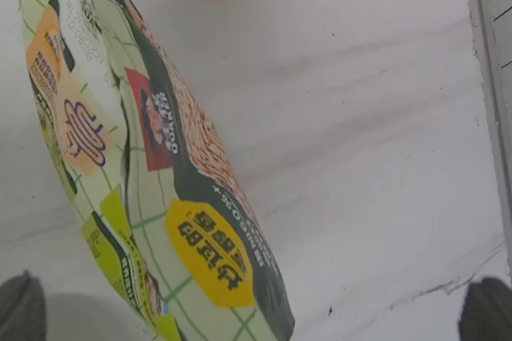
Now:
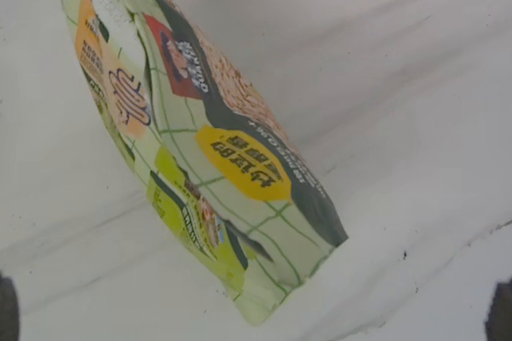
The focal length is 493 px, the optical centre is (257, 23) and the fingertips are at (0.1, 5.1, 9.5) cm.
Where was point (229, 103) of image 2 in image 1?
[194, 160]
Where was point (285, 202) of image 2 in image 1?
[251, 309]
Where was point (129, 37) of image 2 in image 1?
[100, 77]
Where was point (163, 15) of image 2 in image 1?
[142, 61]
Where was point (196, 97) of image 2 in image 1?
[168, 166]
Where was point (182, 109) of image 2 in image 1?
[154, 188]
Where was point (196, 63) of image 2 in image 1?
[169, 119]
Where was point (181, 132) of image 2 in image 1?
[153, 221]
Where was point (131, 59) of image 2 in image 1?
[98, 101]
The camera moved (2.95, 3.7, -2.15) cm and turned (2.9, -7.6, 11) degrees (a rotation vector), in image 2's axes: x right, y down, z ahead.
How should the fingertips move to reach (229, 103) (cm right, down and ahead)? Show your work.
In image 1: (194, 160)
Lens distortion: small
Corrected for the turn = (194, 160) rotated by (-2.9, 7.6, -11) degrees = (289, 190)
Shift in y = 190 − 103 = 87 px
Pixels from centre = 190 − 23 = 167 px
Depth = (focal length × move down − pixels from centre × move ahead) / shift = (493 × 3.7 − 167 × (-2.15)) / 87 = (1824.1 − (-359.05)) / 87 = 2183.15 / 87 = 25.1 cm
Right of the camera ≈ -1.4 cm
Down from the camera ≈ 3.8 cm
Offset = (right, down, depth) − fingertips = (-1.4, 3.8, 25.1) − (0.1, 5.1, 9.5) = (-1.5, -1.3, 15.6) cm
If I closed now, would that point be between the fingertips? no
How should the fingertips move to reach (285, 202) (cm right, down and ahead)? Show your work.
In image 1: (251, 309)
Lens distortion: small
Corrected for the turn = (251, 309) rotated by (-2.9, 7.6, -11) degrees = (377, 337)
Shift in y = 337 − 202 = 135 px
Pixels from centre = 337 − 23 = 314 px
Depth = (focal length × move down − pixels from centre × move ahead) / shift = (493 × 3.7 − 314 × (-2.15)) / 135 = (1824.1 − (-675.1)) / 135 = 2499.2 / 135 = 18.5 cm
Right of the camera ≈ 1.1 cm
Down from the camera ≈ 6.3 cm
Offset = (right, down, depth) − fingertips = (1.1, 6.3, 18.5) − (0.1, 5.1, 9.5) = (1.0, 1.2, 9.0) cm
If I closed now, would that point be between the fingertips? no
